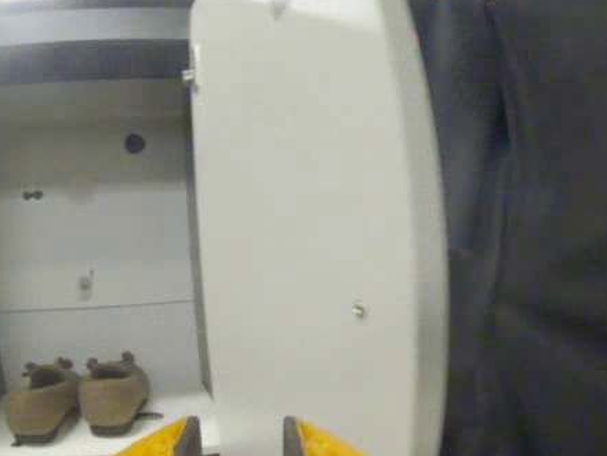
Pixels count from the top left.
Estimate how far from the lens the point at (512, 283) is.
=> 895 mm
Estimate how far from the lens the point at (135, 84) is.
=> 751 mm
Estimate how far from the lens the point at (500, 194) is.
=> 908 mm
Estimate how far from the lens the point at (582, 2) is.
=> 658 mm
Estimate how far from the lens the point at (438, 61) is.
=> 882 mm
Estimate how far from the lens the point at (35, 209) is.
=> 662 mm
